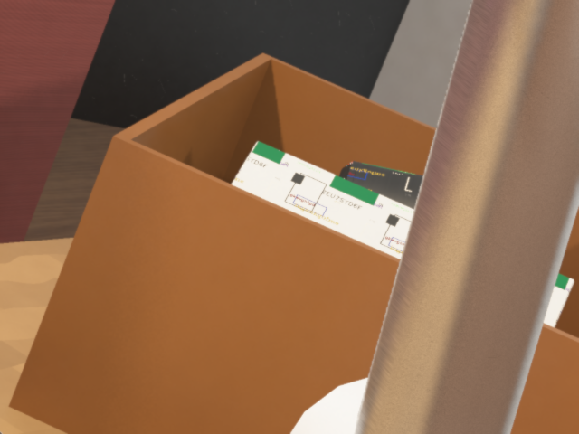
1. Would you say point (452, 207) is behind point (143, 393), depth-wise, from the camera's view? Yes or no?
no
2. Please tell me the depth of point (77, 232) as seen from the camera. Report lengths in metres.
Point (77, 232) sits about 1.28 metres away.
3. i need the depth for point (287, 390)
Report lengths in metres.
It's roughly 1.27 metres from the lens.
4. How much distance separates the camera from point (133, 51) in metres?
The camera is 5.07 metres from point (133, 51).
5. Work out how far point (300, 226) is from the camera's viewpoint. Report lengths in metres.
I'd estimate 1.25 metres.
